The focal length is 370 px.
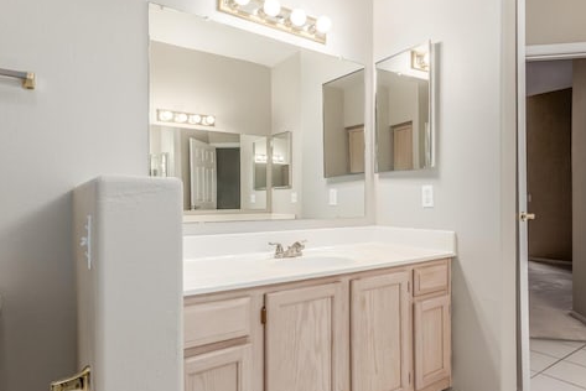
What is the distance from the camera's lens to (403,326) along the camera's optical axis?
1.71 m

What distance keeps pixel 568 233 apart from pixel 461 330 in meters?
4.99

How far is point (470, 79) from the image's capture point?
184 cm

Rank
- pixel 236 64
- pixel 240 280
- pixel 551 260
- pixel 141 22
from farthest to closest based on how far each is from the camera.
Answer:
pixel 551 260, pixel 236 64, pixel 141 22, pixel 240 280

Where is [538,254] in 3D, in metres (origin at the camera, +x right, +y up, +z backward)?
(4.02, -0.96, -5.87)

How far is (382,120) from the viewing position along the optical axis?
7.62 ft

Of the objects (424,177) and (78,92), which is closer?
(78,92)

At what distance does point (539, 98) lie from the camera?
5.81 m

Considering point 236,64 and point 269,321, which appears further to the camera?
point 236,64

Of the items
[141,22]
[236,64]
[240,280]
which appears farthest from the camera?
[236,64]

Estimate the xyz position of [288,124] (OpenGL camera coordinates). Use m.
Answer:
(-0.02, 0.39, -2.08)

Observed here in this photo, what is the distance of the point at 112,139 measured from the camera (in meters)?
1.56

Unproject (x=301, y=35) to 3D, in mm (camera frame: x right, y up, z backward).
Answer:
(53, 892, -2083)

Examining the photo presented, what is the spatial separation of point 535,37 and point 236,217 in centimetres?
262

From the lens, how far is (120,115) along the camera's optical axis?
62.1 inches

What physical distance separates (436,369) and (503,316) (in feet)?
1.42

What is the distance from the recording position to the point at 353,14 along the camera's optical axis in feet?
7.60

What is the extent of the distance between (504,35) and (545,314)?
272 cm

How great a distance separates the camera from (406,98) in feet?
7.09

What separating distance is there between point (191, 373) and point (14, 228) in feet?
2.69

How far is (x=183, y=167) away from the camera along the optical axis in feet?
5.78

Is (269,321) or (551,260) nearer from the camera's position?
(269,321)

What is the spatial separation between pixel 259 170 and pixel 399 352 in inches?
44.6
